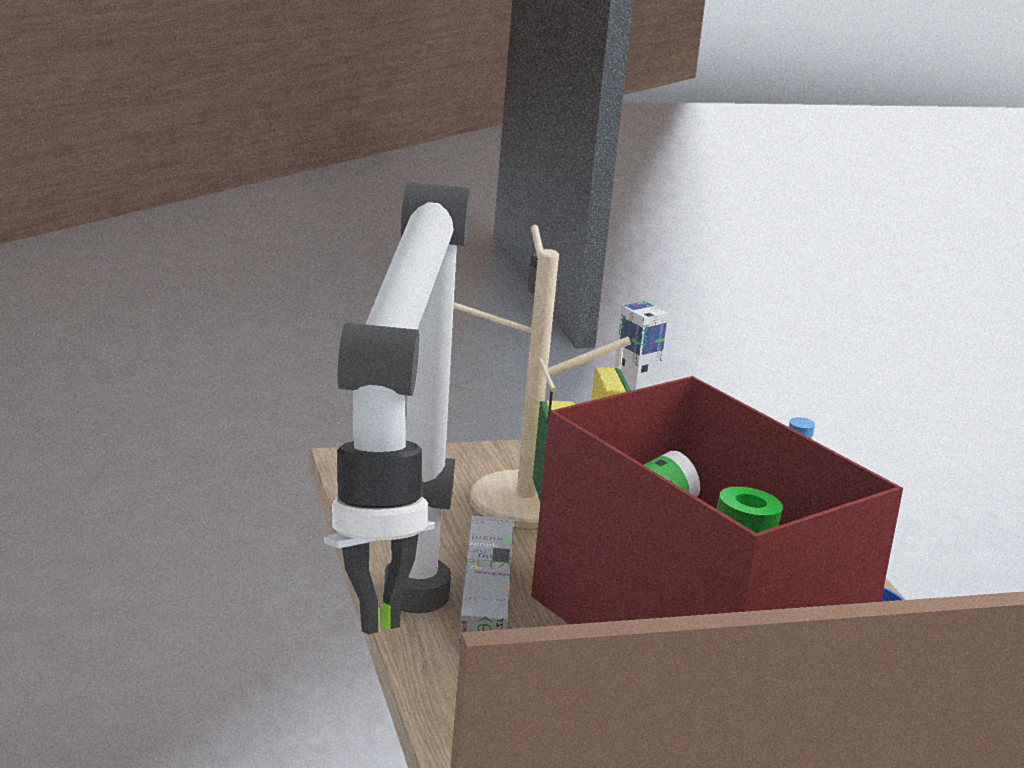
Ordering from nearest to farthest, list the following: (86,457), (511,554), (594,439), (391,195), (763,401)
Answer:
(594,439) → (511,554) → (86,457) → (763,401) → (391,195)

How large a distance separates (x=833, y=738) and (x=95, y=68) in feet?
11.99

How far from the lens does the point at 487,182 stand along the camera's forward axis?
538.8 cm

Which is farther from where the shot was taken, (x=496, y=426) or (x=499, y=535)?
(x=496, y=426)

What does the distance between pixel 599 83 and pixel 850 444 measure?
101.7 cm

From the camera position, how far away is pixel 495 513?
1930 millimetres

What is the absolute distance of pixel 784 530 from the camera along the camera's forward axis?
1.51 metres

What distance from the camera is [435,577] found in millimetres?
1742

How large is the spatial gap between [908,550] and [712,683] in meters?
2.07

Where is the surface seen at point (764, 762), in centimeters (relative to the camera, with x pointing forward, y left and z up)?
(138.8, -21.0, -31.5)

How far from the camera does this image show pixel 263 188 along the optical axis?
16.854 feet

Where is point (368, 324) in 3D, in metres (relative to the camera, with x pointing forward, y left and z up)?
(1.326, 0.114, 0.047)

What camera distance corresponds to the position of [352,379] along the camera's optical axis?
1.29 meters

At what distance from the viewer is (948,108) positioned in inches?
271.09

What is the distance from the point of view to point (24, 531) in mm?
3100

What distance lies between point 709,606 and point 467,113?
4504 millimetres

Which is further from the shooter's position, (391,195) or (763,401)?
(391,195)
